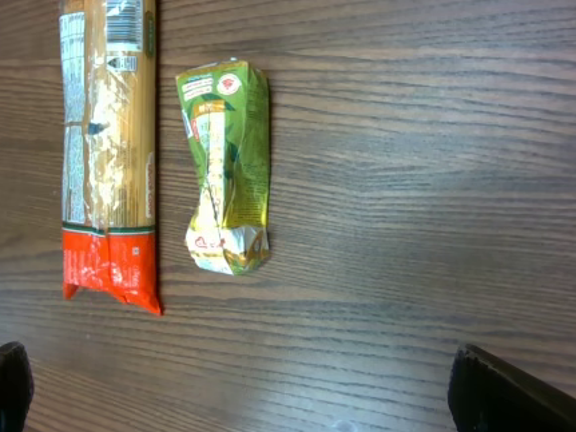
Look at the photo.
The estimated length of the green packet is 0.137 meters.
